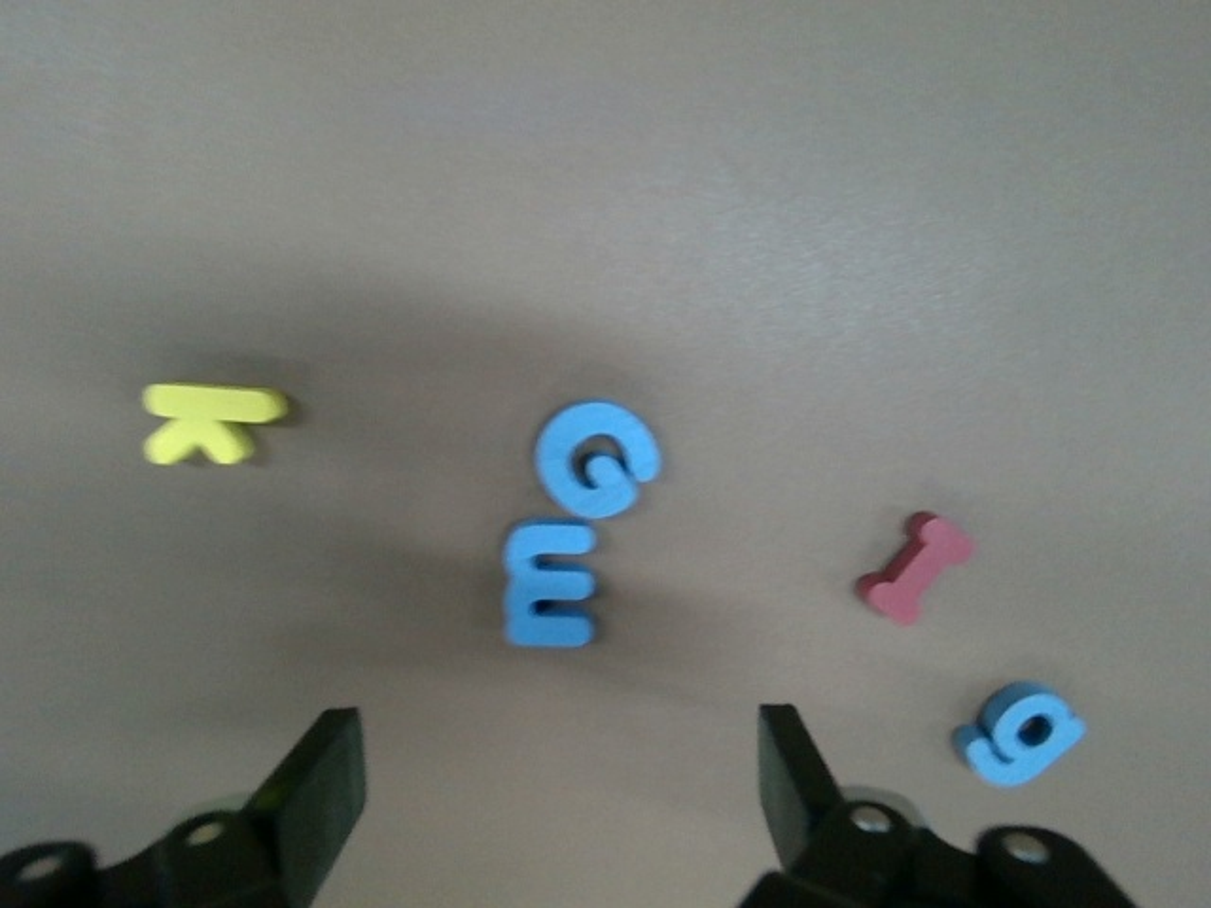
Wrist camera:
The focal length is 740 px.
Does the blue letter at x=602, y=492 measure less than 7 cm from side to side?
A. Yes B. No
A
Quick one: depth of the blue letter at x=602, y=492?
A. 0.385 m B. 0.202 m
B
